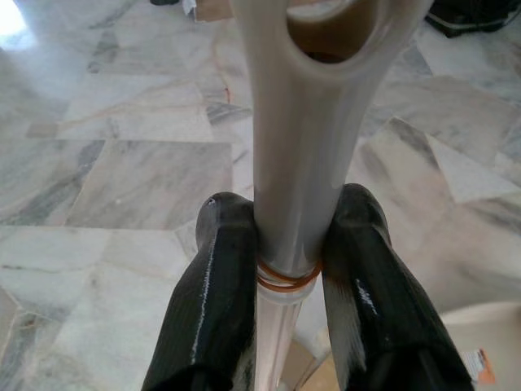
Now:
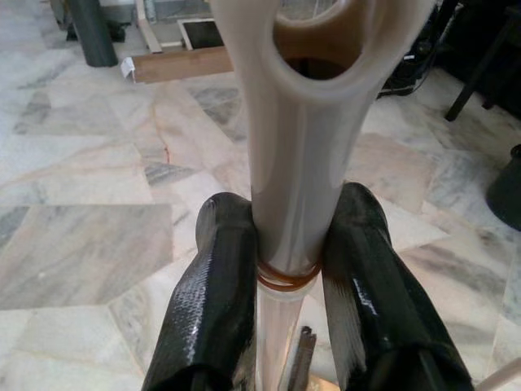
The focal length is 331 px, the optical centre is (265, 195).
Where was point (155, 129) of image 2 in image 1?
[216, 68]
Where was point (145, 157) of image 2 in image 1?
[206, 97]
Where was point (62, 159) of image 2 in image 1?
[131, 97]
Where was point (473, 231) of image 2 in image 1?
out of view
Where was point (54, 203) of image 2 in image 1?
[126, 138]
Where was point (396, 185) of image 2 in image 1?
[467, 134]
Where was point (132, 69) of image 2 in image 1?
[193, 6]
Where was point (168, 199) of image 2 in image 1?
[228, 138]
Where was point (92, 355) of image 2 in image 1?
[162, 272]
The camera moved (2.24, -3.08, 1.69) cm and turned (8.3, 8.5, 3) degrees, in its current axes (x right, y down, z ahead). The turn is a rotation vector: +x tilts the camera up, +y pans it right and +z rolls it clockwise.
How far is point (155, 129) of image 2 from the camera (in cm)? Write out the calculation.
Same point in image 1: (216, 68)
Lens distortion: small
With the camera's turn undone = (216, 68) rotated by (-8.3, -8.5, -3) degrees = (162, 121)
Disparity in y = 121 − 129 = -8 px, too small to triangulate
Estimated depth ≈ 123.5 cm
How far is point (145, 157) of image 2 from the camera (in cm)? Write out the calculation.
Same point in image 1: (206, 97)
Lens distortion: small
With the camera's turn undone = (206, 97) rotated by (-8.3, -8.5, -3) degrees = (152, 149)
Disparity in y = 149 − 157 = -8 px, too small to triangulate
Estimated depth ≈ 114.0 cm
